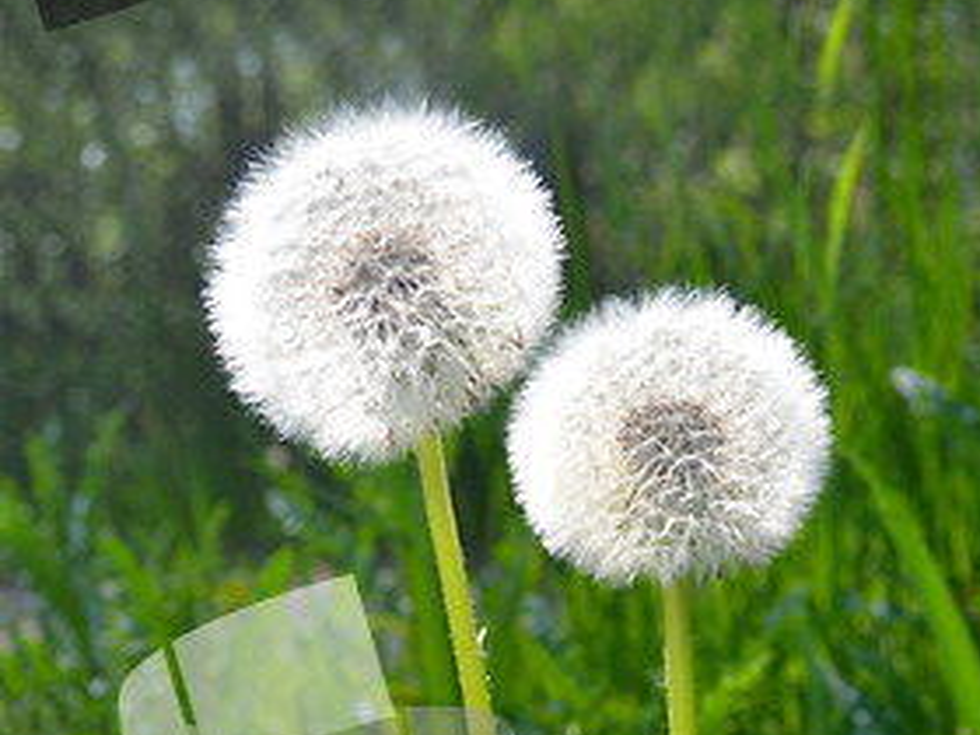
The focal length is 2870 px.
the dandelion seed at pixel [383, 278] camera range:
38.6 centimetres
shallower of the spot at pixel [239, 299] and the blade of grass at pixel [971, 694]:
the spot at pixel [239, 299]
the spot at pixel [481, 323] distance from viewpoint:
38.4 centimetres
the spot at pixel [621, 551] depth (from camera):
38.9 centimetres
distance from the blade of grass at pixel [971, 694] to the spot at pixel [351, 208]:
16.4 centimetres
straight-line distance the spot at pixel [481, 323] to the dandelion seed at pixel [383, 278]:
1.5 centimetres
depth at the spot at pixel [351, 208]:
39.1 centimetres
